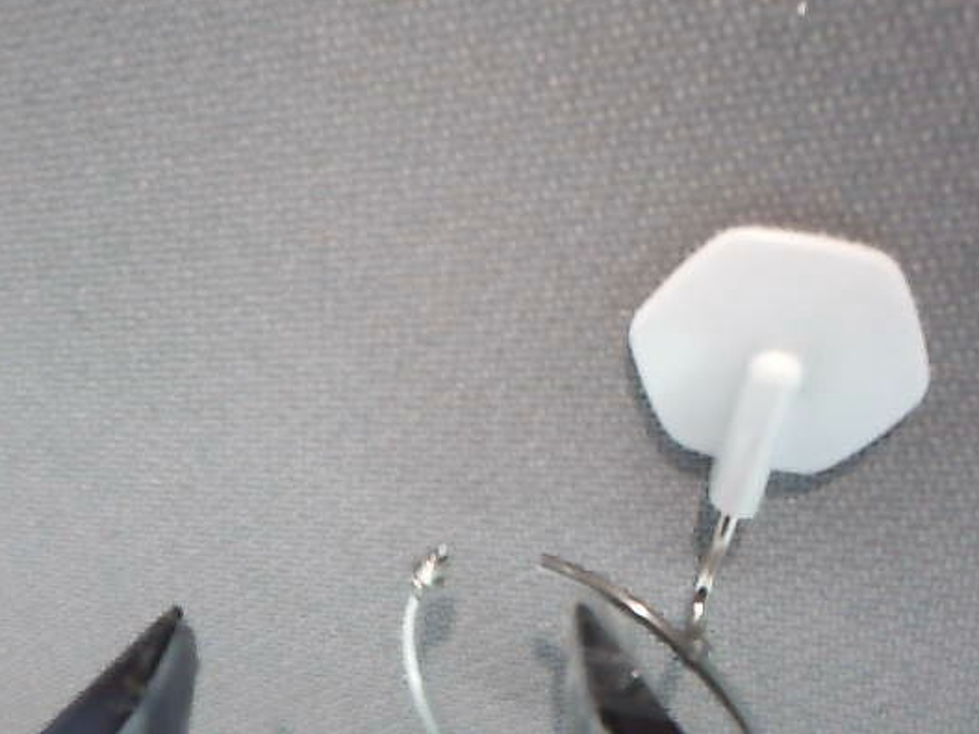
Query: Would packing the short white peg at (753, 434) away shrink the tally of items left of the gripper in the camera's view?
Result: no
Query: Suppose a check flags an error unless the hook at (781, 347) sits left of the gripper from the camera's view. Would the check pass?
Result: no
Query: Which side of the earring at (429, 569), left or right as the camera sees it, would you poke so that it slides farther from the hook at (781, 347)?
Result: right
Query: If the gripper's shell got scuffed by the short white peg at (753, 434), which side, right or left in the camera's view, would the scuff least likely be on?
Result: left
